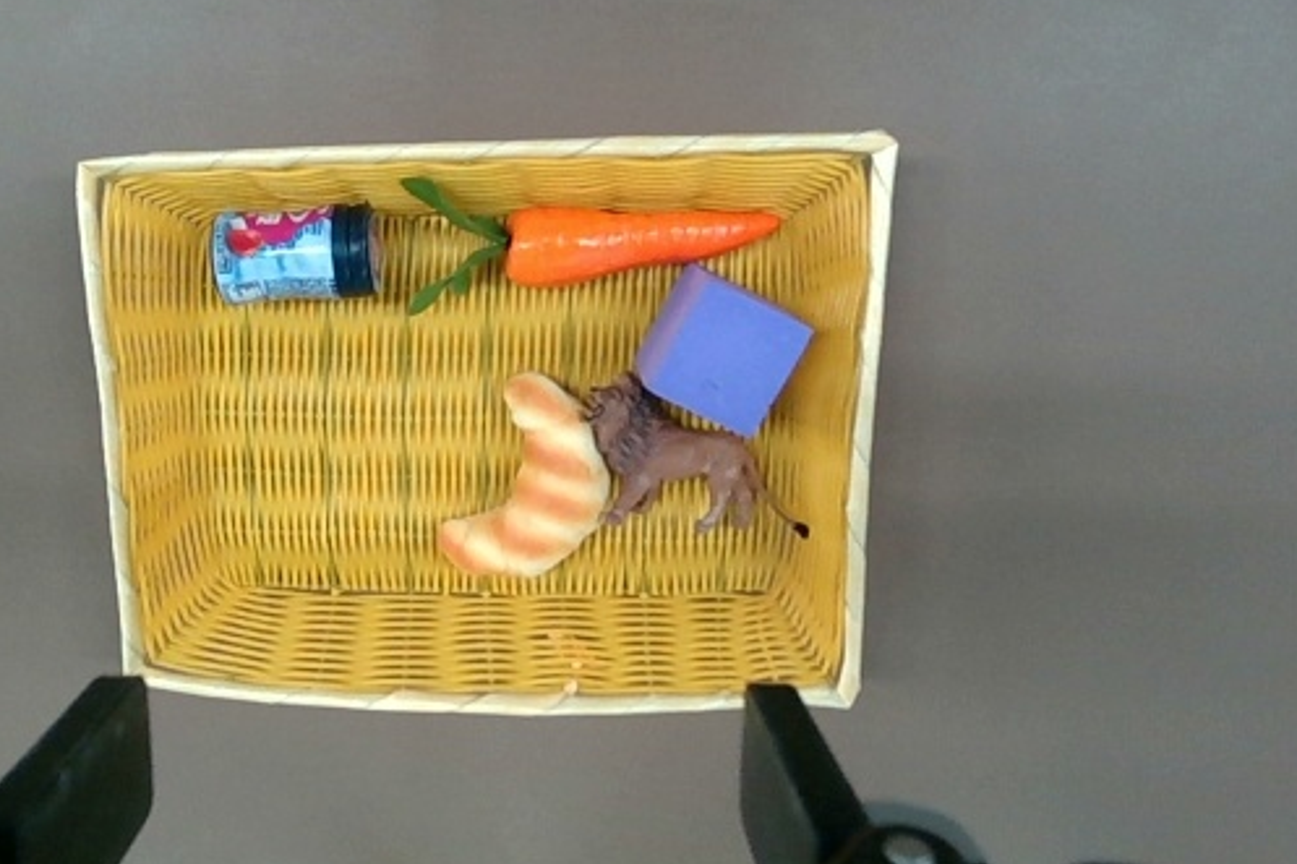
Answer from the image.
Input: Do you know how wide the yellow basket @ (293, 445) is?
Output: roughly 380mm
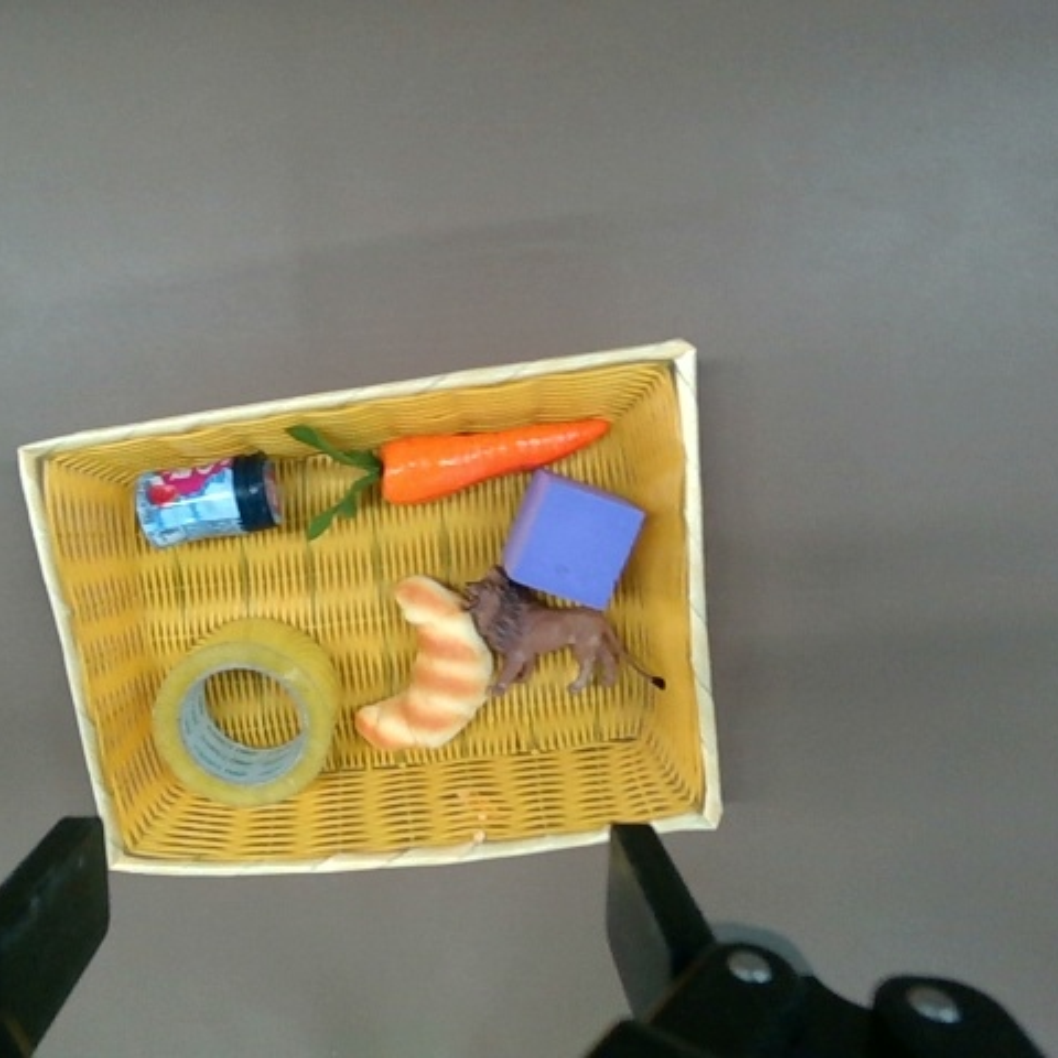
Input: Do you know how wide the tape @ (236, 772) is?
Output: roughly 122mm
